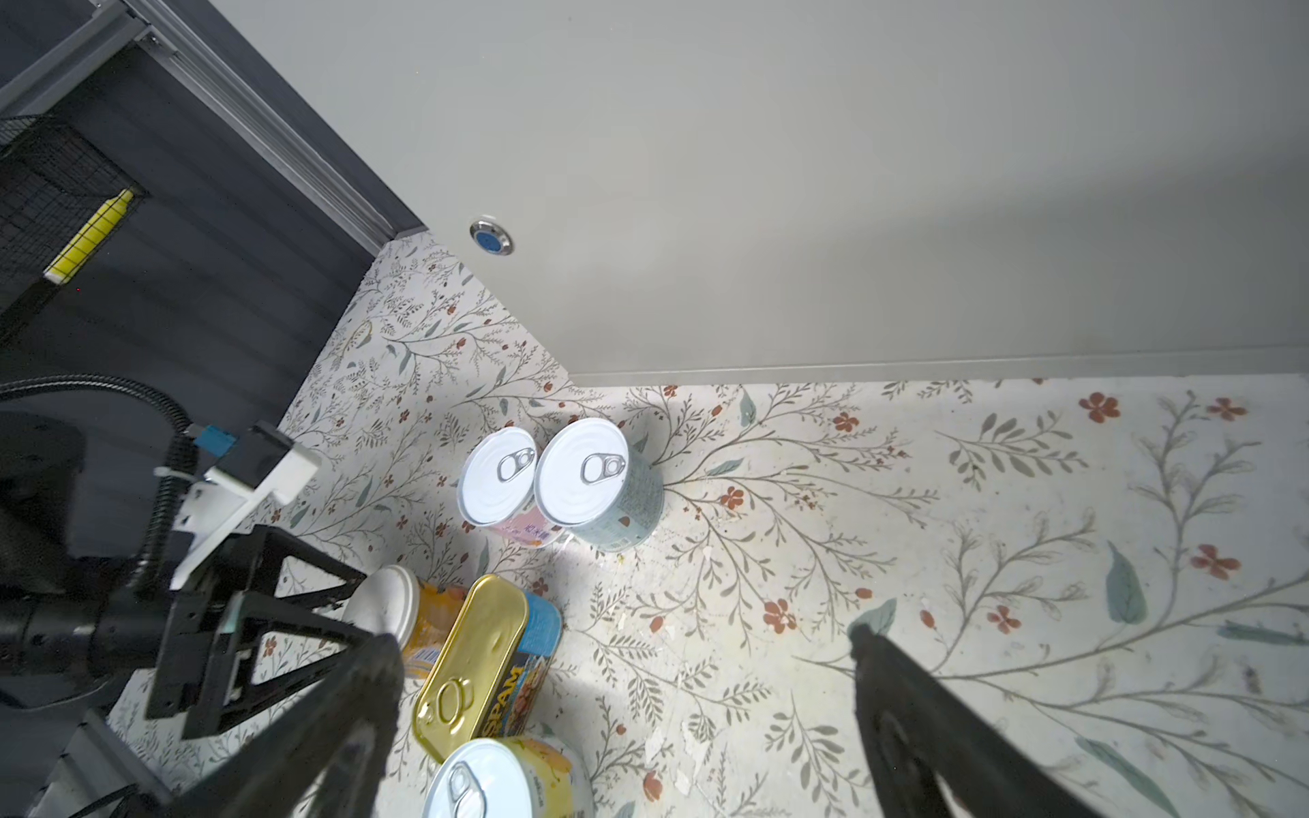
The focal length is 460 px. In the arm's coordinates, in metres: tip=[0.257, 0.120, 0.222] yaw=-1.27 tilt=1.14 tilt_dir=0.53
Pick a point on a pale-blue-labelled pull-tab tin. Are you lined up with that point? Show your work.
Pale-blue-labelled pull-tab tin: pixel (588, 474)
Where the gripper would land if it went straight down: (792, 713)
Gap right in the picture ≈ -0.100 m
Gap up in the picture ≈ 0.129 m
Picture right, in the arm's axes = (cos(yaw), sin(yaw)) = (cos(-1.27), sin(-1.27)) = (0.296, -0.955)
Picture up, in the arm's axes = (-sin(yaw), cos(yaw)) = (0.955, 0.296)
Move = gap right × picture right + gap up × picture up = -0.100 × (0.296, -0.955) + 0.129 × (0.955, 0.296) = (0.094, 0.134) m
New position = tip + move = (0.257, 0.120) + (0.094, 0.134) = (0.351, 0.254) m
Distance to move = √(0.094² + 0.134²) = 0.164 m
Lined up (within 0.02 m)? 0.164 ≥ 0.02, so no
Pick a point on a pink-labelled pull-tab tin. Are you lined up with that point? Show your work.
Pink-labelled pull-tab tin: pixel (496, 481)
Where the gripper would land if it went straight down: (792, 713)
Gap right in the picture ≈ -0.180 m
Gap up in the picture ≈ 0.142 m
Picture right, in the arm's axes = (cos(yaw), sin(yaw)) = (cos(-1.27), sin(-1.27)) = (0.296, -0.955)
Picture up, in the arm's axes = (-sin(yaw), cos(yaw)) = (0.955, 0.296)
Move = gap right × picture right + gap up × picture up = -0.180 × (0.296, -0.955) + 0.142 × (0.955, 0.296) = (0.082, 0.214) m
New position = tip + move = (0.257, 0.120) + (0.082, 0.214) = (0.339, 0.334) m
Distance to move = √(0.082² + 0.214²) = 0.229 m
Lined up (within 0.02 m)? 0.229 ≥ 0.02, so no
